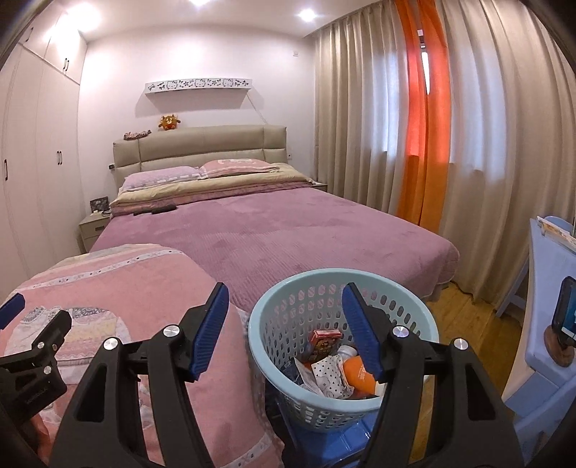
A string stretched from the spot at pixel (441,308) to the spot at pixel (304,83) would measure 282.0 centimeters.
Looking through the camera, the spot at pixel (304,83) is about 235.9 centimeters away.
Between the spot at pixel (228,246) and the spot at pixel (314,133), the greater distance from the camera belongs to the spot at pixel (314,133).
